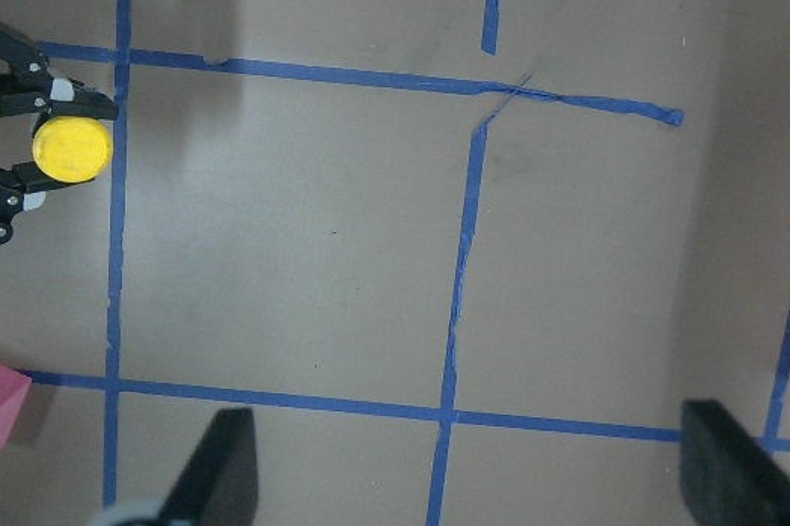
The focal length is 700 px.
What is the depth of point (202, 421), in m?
0.51
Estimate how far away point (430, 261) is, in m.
0.49
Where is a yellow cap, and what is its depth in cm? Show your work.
Pixel: (71, 146)
Edge pixels: (72, 116), (72, 181)
Size in the image = 181 − 116 = 65 px
Physical size ≈ 3.5 cm
Distance from the camera = focal length × physical size / size in the image = 700 × 3.5 / 65 = 37.7 cm
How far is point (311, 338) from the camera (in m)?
0.50
